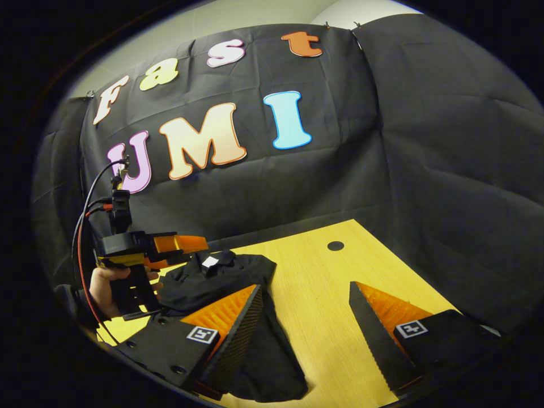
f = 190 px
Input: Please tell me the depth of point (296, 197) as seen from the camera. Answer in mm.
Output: about 831mm
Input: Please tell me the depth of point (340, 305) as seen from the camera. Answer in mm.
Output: about 316mm
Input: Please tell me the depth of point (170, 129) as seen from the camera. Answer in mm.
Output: about 683mm
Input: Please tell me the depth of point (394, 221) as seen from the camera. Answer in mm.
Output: about 911mm
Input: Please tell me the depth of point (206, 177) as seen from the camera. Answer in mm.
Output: about 762mm
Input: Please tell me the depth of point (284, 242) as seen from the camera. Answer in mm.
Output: about 648mm
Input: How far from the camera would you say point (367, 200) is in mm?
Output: about 876mm
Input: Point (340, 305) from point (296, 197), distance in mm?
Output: about 583mm
